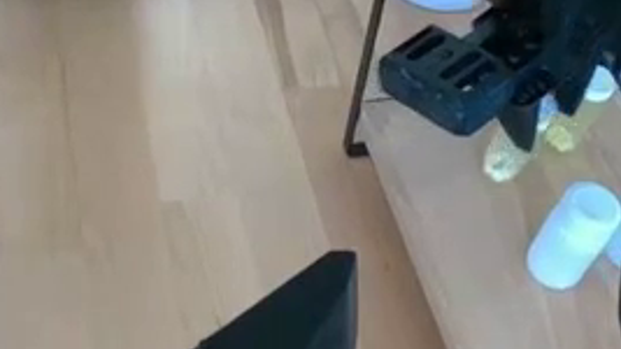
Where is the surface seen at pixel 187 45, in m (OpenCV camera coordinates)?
(-0.087, -0.095, 0.565)

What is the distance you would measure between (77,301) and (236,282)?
0.280ft

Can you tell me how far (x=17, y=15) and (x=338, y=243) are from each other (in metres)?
0.289

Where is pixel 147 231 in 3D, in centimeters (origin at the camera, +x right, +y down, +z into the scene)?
(-9.4, 3.3, 46.4)

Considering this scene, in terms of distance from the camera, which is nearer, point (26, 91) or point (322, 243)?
point (322, 243)

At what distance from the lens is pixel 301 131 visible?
526 mm

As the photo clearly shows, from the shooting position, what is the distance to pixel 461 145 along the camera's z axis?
472mm

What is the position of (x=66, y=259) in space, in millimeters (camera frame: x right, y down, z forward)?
(-136, 48, 448)

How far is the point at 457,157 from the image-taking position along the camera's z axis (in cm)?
46.4

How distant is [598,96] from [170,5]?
328 mm

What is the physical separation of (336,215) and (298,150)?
0.057 m

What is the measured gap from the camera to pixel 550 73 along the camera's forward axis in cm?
33.5

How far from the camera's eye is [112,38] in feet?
1.840

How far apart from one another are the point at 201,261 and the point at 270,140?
0.104 m

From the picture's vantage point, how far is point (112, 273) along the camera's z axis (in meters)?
0.446

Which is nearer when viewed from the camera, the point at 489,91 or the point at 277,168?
the point at 489,91

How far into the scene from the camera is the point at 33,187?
1.562ft

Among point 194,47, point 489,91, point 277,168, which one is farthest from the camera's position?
point 194,47

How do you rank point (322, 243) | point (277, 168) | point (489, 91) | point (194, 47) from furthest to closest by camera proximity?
1. point (194, 47)
2. point (277, 168)
3. point (322, 243)
4. point (489, 91)

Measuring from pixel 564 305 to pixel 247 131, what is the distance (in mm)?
239

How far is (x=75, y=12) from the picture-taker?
57.2 centimetres

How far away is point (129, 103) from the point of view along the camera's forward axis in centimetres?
52.4

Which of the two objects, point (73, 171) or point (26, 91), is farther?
point (26, 91)
